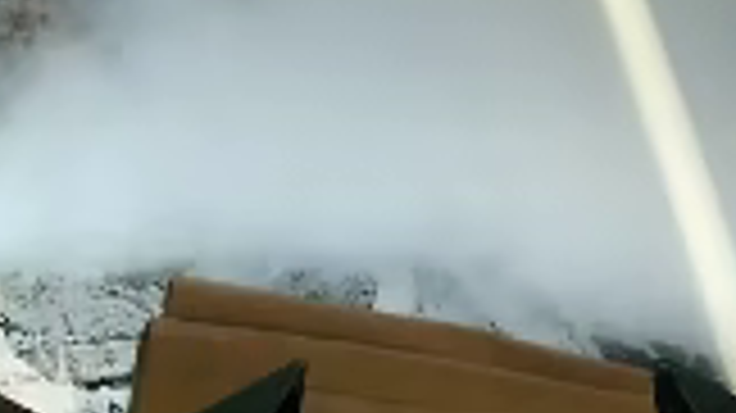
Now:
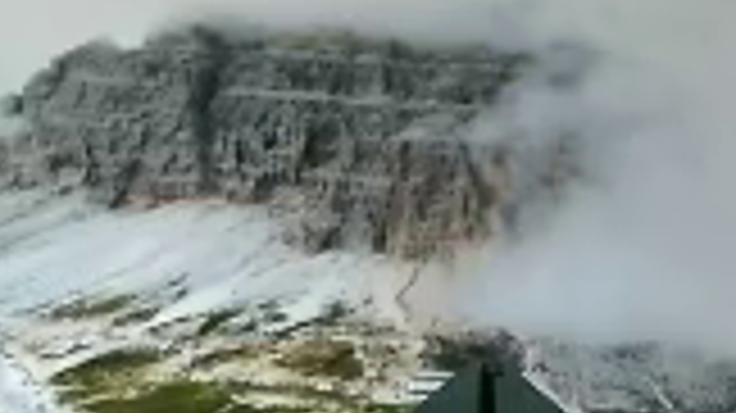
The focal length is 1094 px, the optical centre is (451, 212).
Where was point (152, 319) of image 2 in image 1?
out of view
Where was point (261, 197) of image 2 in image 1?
out of view
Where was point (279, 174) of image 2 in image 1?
out of view
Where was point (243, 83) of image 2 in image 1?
out of view
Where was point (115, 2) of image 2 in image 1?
out of view
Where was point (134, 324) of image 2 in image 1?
out of view
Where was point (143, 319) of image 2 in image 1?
out of view
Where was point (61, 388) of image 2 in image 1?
out of view
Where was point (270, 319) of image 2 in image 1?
out of view
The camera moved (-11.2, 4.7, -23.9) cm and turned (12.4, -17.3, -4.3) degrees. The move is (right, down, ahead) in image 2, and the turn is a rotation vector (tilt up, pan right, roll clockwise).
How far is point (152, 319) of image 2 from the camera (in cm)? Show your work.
In image 1: out of view, so can't triangulate
Depth by eye ≈ 70.1 cm
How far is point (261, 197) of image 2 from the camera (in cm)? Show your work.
In image 1: out of view, so can't triangulate
Depth by eye ≈ 77.6 cm
